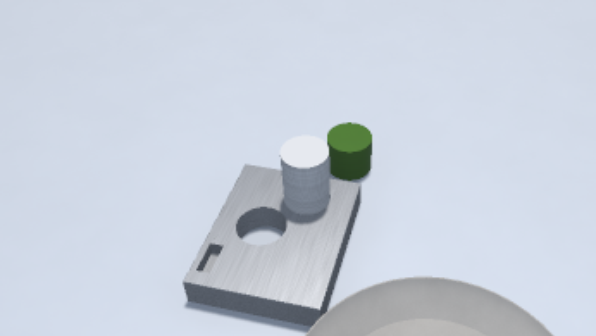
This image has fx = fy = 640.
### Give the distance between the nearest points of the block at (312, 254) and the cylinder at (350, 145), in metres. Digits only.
0.028

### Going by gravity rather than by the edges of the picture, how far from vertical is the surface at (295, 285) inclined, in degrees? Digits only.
90

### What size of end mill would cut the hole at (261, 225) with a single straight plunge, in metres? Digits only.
0.046

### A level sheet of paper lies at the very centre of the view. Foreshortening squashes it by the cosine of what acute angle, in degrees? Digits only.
47

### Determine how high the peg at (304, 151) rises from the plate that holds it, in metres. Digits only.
0.059

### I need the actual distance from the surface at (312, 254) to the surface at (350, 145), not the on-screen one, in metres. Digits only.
0.134

